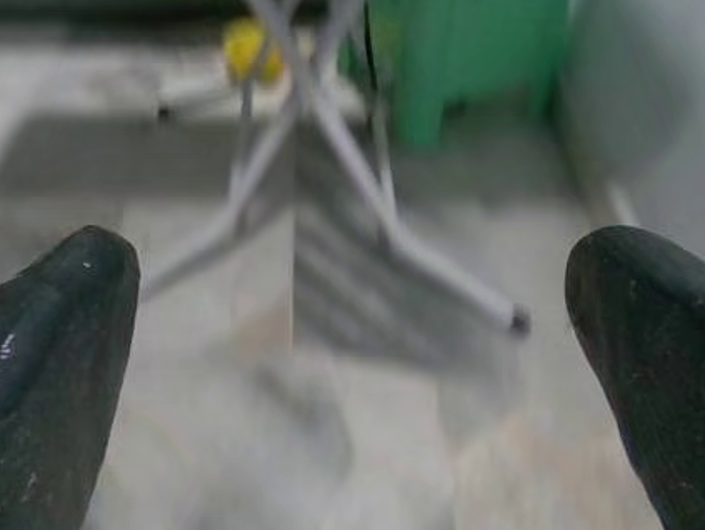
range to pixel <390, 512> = 83.6 cm
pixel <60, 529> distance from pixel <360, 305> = 95.4 cm
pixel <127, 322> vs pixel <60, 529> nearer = Pixel <60, 529>
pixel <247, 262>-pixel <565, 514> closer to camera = Pixel <565, 514>
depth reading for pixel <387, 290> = 104.9 cm
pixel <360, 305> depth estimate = 102.6 cm
